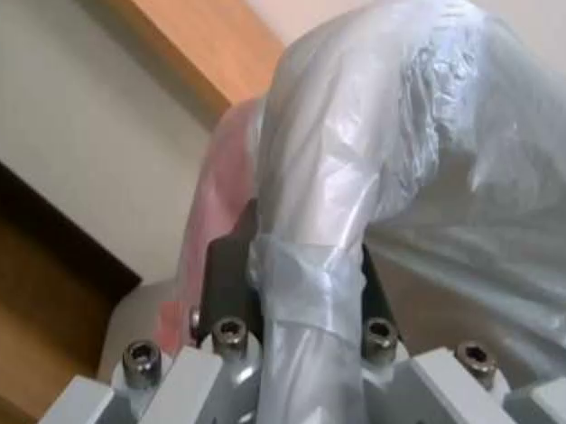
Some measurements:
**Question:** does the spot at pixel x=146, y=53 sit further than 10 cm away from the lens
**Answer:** Yes.

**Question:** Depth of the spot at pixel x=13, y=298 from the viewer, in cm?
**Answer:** 54 cm.

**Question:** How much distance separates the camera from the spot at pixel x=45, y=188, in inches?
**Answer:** 14 in.

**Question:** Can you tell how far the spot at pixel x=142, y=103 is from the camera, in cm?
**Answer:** 32 cm.

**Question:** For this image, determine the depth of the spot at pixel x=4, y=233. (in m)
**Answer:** 0.58 m.

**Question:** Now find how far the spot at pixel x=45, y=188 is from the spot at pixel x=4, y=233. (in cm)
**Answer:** 31 cm.

